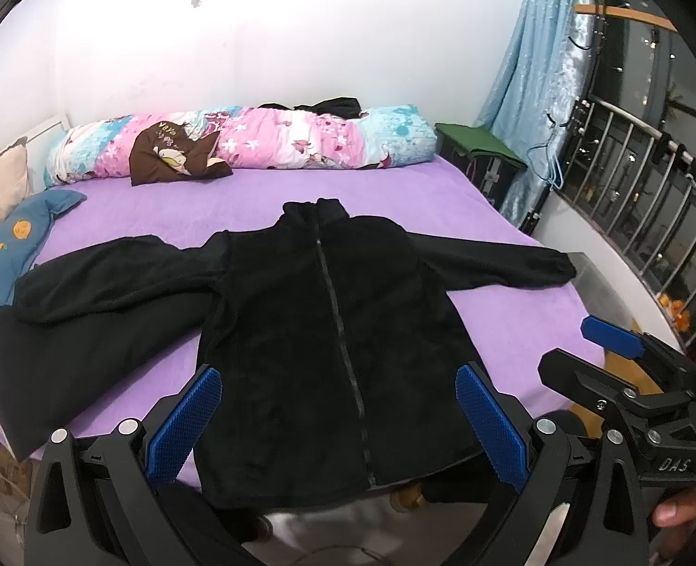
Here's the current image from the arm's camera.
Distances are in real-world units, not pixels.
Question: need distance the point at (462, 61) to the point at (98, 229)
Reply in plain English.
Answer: The actual distance between the point at (462, 61) and the point at (98, 229) is close to 1808 millimetres.

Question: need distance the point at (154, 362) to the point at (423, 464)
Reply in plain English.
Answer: The actual distance between the point at (154, 362) and the point at (423, 464) is close to 493 millimetres.

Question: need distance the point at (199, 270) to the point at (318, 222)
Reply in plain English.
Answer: The actual distance between the point at (199, 270) and the point at (318, 222) is close to 309 millimetres.

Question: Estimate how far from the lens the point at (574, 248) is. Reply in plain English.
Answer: The point at (574, 248) appears at a camera distance of 1014 millimetres.

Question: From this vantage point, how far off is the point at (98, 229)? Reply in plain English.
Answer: The point at (98, 229) sits 647 millimetres from the camera.

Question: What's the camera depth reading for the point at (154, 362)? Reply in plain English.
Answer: The point at (154, 362) lies at roughly 413 millimetres from the camera.

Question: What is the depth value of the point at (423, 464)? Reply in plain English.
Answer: Relative to the camera, the point at (423, 464) sits at a depth of 393 millimetres.

